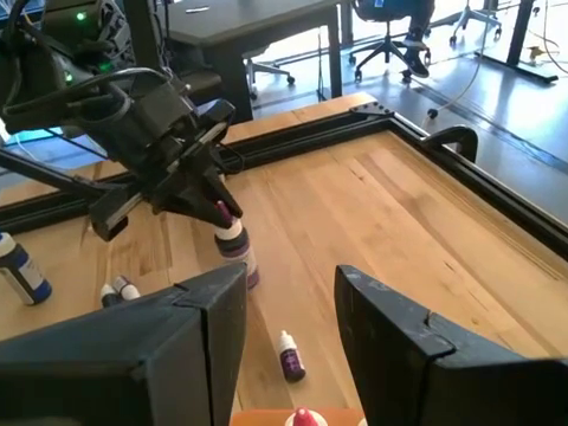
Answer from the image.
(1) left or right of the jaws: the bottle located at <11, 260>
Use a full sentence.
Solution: To reach the bottle located at <11, 260>, the hand has to go left.
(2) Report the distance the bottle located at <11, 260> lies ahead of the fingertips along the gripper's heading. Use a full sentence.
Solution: Ignoring sideways offset, the bottle located at <11, 260> is ahead of the fingertips along the approach axis by 294 mm.
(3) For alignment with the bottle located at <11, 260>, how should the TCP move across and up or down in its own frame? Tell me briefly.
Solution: You'd move 297 mm to the left and 149 mm down.
